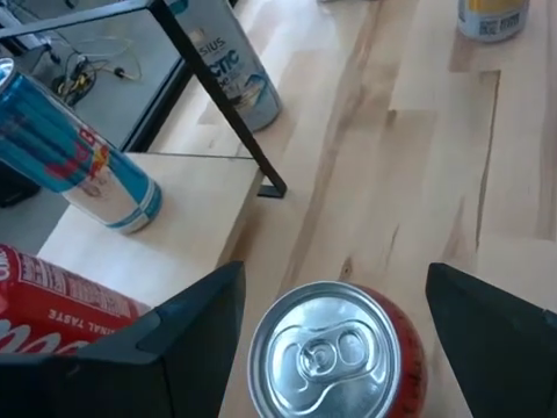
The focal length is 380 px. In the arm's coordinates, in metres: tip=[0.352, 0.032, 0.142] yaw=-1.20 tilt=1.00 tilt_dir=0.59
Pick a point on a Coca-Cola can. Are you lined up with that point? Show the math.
Coca-Cola can: pixel (337, 360)
Spot straight below the gripper: (357, 310)
Offset right in the picture ≈ -0.008 m
Offset up in the picture ≈ -0.016 m
Picture right, in the arm's axes = (cos(yaw), sin(yaw)) = (cos(-1.20), sin(-1.20)) = (0.362, -0.932)
Picture up, in the arm's axes = (-sin(yaw), cos(yaw)) = (0.932, 0.362)
Move = offset right × picture right + offset up × picture up = -0.008 × (0.362, -0.932) + (-0.016) × (0.932, 0.362) = (-0.018, 0.002) m
New position = tip + move = (0.352, 0.032) + (-0.018, 0.002) = (0.334, 0.034) m
Length of the move = √((-0.018)² + 0.002²) = 0.018 m
Lined up (within 0.02 m)? 0.018 < 0.02, so yes
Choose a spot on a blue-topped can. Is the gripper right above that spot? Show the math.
Blue-topped can: pixel (1, 110)
Spot straight below the gripper: (357, 310)
Offset right in the picture ≈ -0.179 m
Offset up in the picture ≈ 0.118 m
Picture right, in the arm's axes = (cos(yaw), sin(yaw)) = (cos(-1.20), sin(-1.20)) = (0.362, -0.932)
Picture up, in the arm's axes = (-sin(yaw), cos(yaw)) = (0.932, 0.362)
Move = offset right × picture right + offset up × picture up = -0.179 × (0.362, -0.932) + 0.118 × (0.932, 0.362) = (0.045, 0.210) m
New position = tip + move = (0.352, 0.032) + (0.045, 0.210) = (0.397, 0.242) m
Length of the move = √(0.045² + 0.210²) = 0.215 m
Lined up (within 0.02 m)? 0.215 ≥ 0.02, so no
